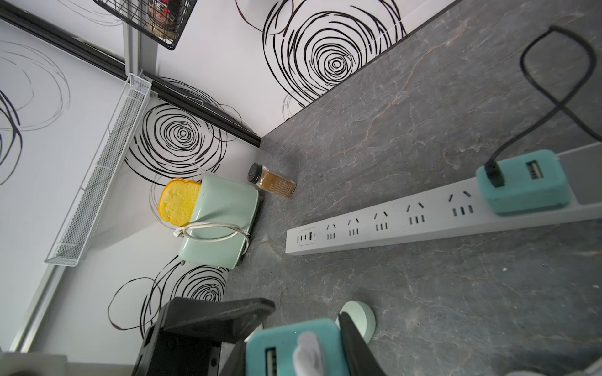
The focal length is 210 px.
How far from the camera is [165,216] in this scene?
1.688 ft

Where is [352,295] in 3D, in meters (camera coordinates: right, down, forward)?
(0.079, 0.142, 0.298)

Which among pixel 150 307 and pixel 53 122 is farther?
pixel 150 307

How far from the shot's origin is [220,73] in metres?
0.57

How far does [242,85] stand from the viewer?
588 mm

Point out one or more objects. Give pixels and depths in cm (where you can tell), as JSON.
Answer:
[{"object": "lavender cable", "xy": [306, 355]}, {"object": "mint-green round case", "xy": [358, 320]}, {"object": "grey power strip", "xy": [423, 221], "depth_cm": 23.4}]

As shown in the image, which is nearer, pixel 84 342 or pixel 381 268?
pixel 381 268

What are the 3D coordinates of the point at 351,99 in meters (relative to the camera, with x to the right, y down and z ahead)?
(0.107, -0.162, 0.417)

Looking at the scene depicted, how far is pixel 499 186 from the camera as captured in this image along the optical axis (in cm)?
16.6

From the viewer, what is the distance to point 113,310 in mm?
536

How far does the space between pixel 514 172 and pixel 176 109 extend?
2.522 ft

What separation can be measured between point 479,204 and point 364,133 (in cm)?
20.0

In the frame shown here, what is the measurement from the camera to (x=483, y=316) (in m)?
0.19

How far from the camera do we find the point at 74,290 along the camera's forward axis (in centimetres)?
50.0

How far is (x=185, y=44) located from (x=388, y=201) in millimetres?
572

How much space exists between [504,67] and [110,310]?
0.87m

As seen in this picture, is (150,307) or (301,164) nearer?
(301,164)

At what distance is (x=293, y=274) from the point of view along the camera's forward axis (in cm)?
40.6
